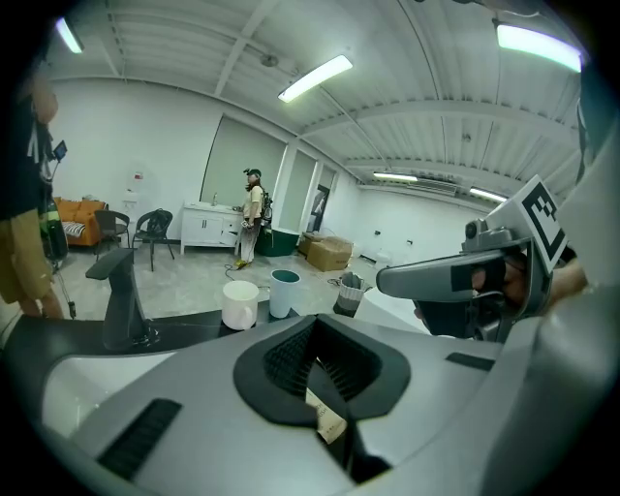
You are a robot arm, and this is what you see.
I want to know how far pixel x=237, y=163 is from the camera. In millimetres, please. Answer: Roughly 2606 millimetres
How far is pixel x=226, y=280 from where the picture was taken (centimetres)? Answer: Roughly 174.6 centimetres
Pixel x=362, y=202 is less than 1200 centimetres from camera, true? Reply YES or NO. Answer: YES
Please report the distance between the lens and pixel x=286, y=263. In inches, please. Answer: Roughly 112.7 inches
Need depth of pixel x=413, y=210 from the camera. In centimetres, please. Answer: Roughly 400.1 centimetres
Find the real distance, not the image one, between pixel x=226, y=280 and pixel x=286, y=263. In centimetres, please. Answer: Roughly 128.2 centimetres
